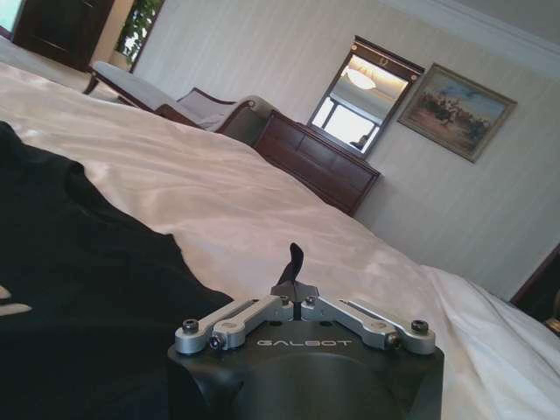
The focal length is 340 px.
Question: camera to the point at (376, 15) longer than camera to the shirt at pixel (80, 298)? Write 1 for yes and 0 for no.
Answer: 1

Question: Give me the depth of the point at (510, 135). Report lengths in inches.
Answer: Its depth is about 113.0 in.

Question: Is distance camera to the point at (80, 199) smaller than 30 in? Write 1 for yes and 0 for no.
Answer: 1

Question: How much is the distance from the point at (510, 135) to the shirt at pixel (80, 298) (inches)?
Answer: Close to 135.1 in.

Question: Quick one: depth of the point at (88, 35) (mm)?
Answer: It's about 4231 mm away.

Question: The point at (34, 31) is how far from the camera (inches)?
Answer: Its depth is about 150.2 in.

